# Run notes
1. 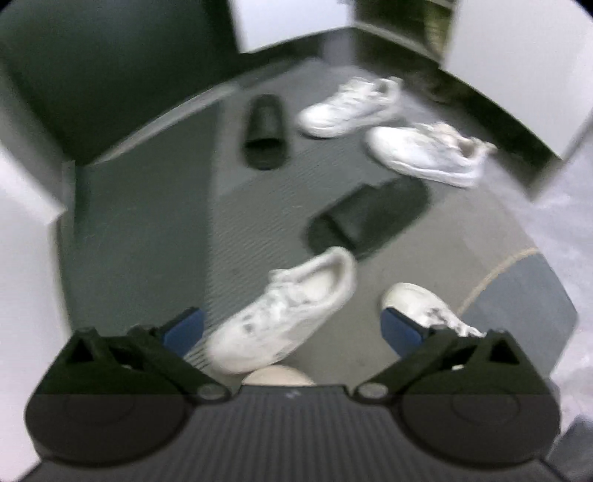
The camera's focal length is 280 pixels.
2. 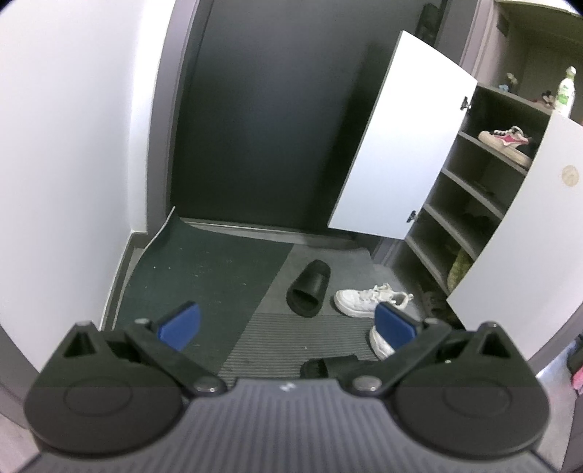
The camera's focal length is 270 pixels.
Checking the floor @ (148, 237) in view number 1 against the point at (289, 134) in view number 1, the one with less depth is the floor @ (148, 237) in view number 1.
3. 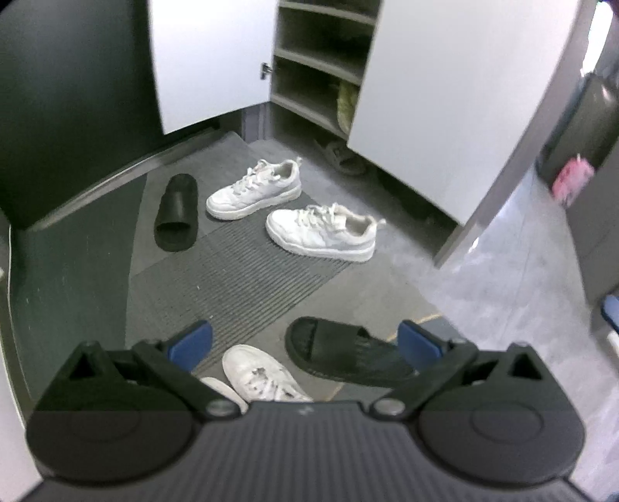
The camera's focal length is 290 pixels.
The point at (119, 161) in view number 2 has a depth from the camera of 24.3 inches.
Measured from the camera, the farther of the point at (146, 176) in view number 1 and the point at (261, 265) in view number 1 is the point at (146, 176) in view number 1.
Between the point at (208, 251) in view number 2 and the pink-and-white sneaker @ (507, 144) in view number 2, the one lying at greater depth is the point at (208, 251) in view number 2.
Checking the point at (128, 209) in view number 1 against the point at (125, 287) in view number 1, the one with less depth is the point at (125, 287) in view number 1.
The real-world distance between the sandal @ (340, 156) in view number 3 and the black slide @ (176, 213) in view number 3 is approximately 22.1 inches.
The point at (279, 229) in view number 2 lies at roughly 47.1 inches from the camera.
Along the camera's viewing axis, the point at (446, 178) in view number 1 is 22.2 inches out.
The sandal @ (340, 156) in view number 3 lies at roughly 36.7 inches from the camera.
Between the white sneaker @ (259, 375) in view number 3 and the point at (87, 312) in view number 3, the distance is 18.0 inches.
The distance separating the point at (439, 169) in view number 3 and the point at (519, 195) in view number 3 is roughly 34.4 inches.
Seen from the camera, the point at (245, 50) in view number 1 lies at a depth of 24.0 inches.
